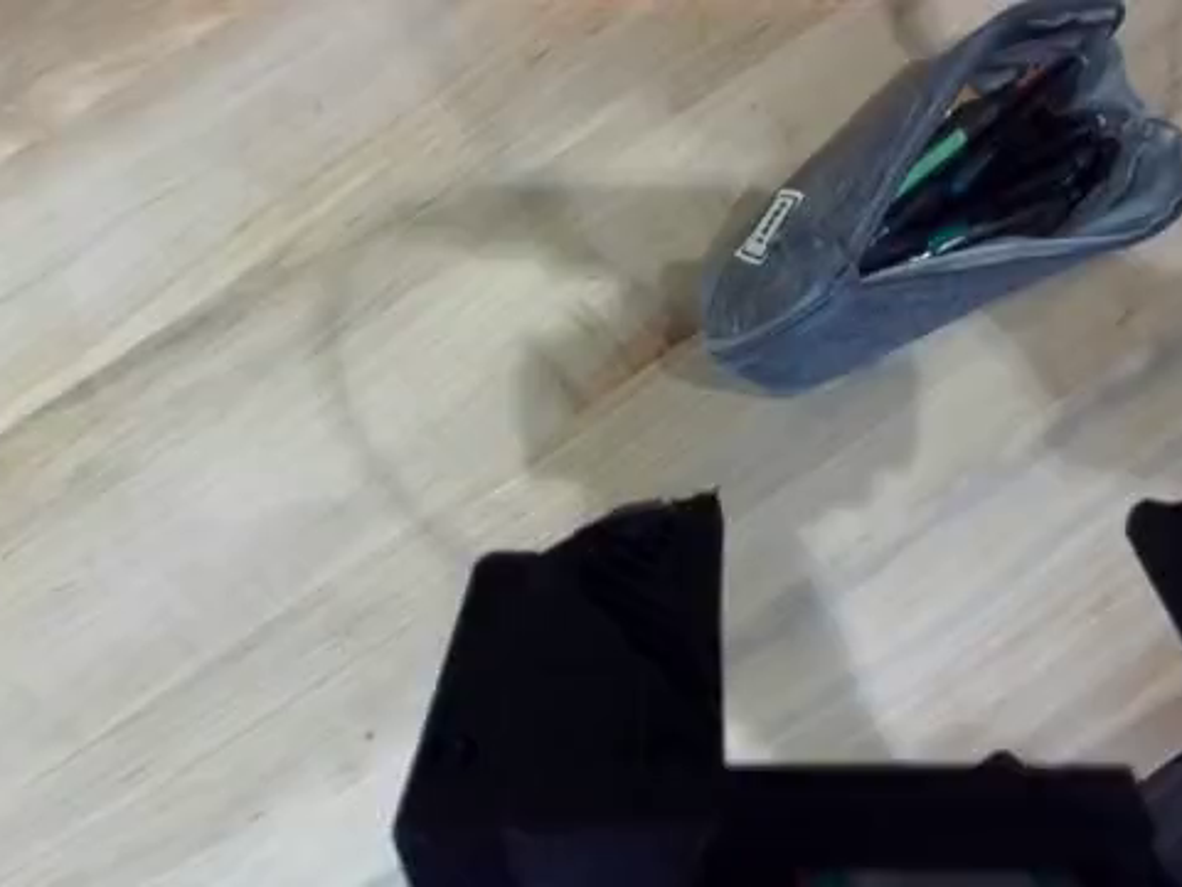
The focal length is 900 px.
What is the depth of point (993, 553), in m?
0.485
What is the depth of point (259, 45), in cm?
39.6
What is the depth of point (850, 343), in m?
0.400
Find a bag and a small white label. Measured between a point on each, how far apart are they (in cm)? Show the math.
Bag: pixel (811, 316), depth ≈ 37.0 cm
Small white label: pixel (757, 247), depth ≈ 40.1 cm
Offset across the image ≈ 4.1 cm
Depth offset = 40.1 - 37.0 = 3.1 cm
Total distance = √(offset across the image² + depth offset²) = √(4.1² + 3.1²) = 5.1 cm
